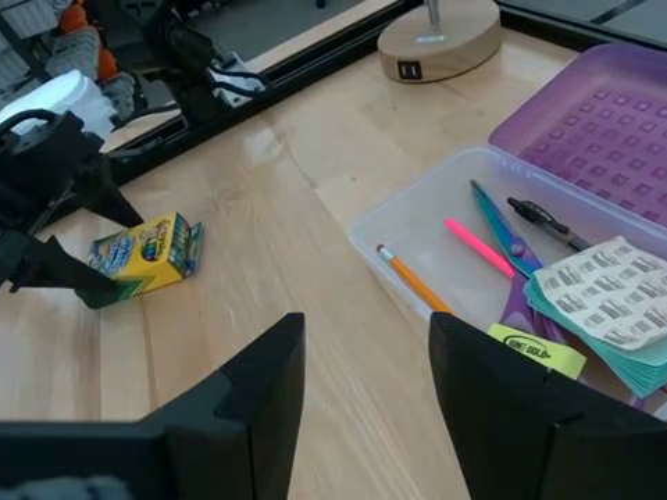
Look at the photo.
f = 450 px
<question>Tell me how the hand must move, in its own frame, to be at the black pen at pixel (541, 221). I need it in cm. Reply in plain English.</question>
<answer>Shift 14.1 cm right, 3.4 cm down and 20.5 cm forward.</answer>
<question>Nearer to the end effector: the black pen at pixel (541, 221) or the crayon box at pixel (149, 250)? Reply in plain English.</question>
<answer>The nearer one: the black pen.</answer>
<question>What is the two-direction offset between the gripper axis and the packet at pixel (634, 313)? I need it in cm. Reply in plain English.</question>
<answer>The alignment correction needed for the packet at pixel (634, 313) in gripper coordinates is 14.7 cm right and 5.3 cm down.</answer>
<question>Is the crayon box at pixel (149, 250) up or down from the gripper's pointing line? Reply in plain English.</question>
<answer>You'd move down.</answer>
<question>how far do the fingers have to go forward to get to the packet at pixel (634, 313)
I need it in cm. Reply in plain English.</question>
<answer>The packet at pixel (634, 313) is 10.6 cm ahead.</answer>
